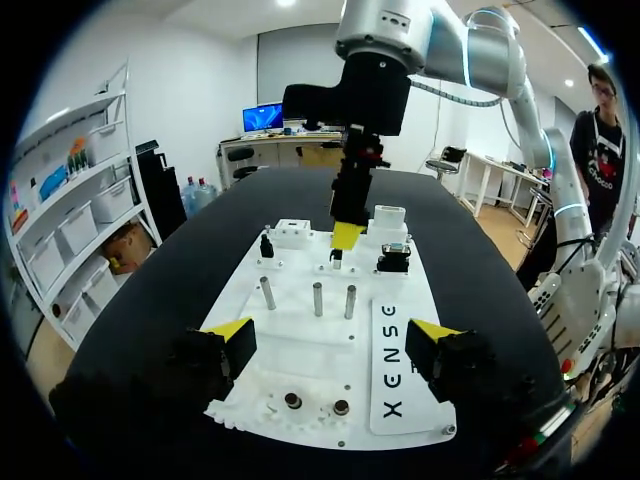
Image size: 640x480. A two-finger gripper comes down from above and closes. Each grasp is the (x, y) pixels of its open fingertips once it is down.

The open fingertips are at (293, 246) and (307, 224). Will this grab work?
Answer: Yes

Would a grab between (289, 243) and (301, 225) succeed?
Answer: Yes

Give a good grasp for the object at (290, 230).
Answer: [[267, 240], [318, 227]]

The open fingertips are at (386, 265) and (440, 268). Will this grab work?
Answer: No

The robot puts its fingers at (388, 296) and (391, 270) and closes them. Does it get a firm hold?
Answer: No

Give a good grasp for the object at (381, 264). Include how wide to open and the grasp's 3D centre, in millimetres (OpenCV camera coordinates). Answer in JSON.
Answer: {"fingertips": [[369, 270], [411, 264]], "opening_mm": 59, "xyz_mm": [76, 28, 252]}

